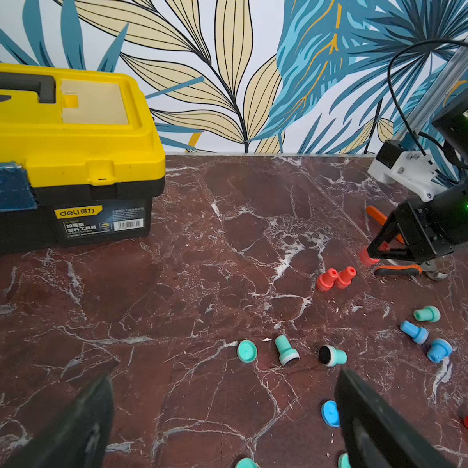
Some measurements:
If the arm must stay on the far side of the teal cap @ (247,350) from the blue cap @ (328,412), which side of the teal cap @ (247,350) should it be on, left or right?
[A] left
[B] right
[A] left
Which side of the image has the blue cap @ (328,412) in it, left or right?
[A] left
[B] right
[B] right
